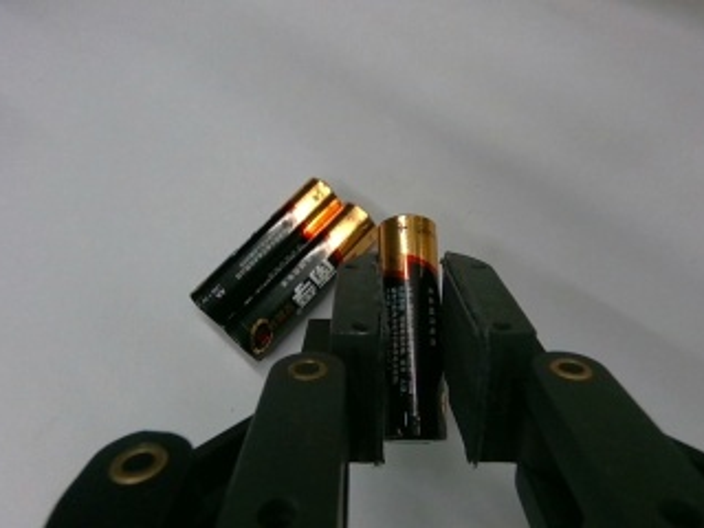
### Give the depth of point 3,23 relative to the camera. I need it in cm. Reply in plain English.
Close to 22.7cm.

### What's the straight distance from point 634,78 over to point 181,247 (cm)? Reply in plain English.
They're about 15.5cm apart.

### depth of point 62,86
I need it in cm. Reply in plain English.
Its depth is about 19.9cm.

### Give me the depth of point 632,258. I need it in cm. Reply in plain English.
Around 12.4cm.

